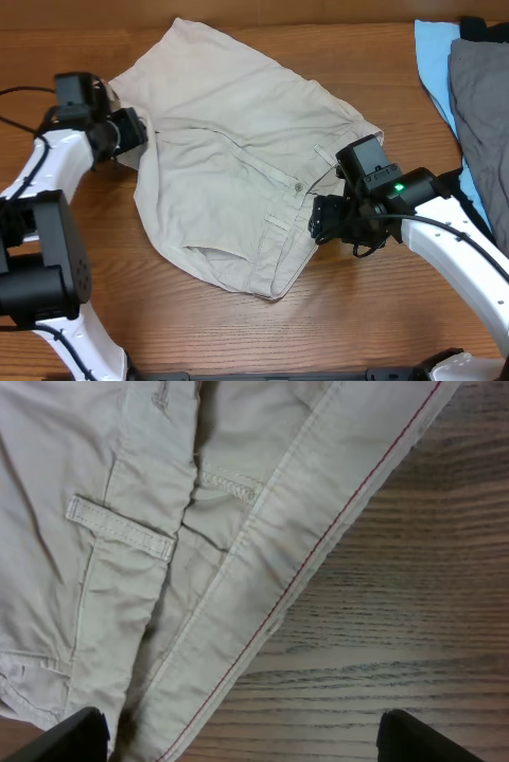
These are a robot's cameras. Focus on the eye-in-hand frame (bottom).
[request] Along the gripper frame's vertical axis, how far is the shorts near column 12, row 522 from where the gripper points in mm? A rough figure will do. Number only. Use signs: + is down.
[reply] -16
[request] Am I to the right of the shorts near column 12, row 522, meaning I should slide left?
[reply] yes
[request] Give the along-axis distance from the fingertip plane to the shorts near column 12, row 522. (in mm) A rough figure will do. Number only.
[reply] 146
